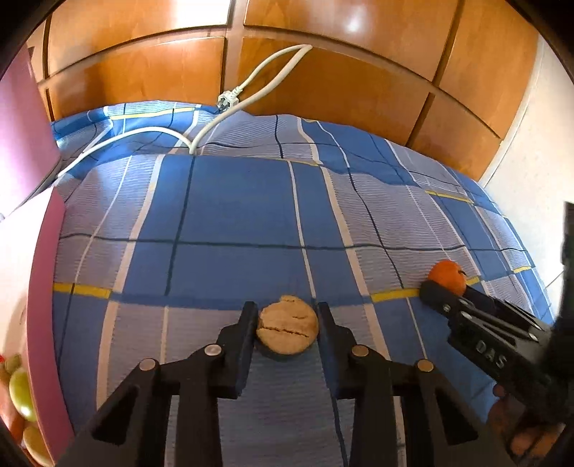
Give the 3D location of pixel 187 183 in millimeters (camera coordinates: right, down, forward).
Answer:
(-89, -61, 181)

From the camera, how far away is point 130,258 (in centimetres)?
12.9

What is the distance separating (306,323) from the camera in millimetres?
98

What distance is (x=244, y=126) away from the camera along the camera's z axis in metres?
0.272

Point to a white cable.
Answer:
(276,81)

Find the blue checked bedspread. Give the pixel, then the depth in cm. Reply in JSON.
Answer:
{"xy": [230, 223], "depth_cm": 16.7}

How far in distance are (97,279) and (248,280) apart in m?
0.111

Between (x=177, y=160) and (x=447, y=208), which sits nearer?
(x=177, y=160)

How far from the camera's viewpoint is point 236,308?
128mm

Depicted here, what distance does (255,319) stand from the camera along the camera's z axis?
4.08 inches

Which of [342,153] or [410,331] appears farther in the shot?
[342,153]

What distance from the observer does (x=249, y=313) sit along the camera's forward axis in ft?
0.336

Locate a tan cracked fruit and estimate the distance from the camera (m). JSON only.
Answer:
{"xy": [287, 331], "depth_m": 0.095}

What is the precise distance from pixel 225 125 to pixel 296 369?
305 mm

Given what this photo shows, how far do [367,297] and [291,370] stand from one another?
0.251ft

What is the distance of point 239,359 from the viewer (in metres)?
0.073

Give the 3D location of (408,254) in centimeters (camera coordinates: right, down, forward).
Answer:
(11.8, 0.4, 18.7)

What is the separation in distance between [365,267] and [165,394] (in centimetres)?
15.8

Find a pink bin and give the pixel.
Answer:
(40, 305)

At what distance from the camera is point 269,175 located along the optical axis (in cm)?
20.7

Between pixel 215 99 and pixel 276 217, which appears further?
pixel 215 99
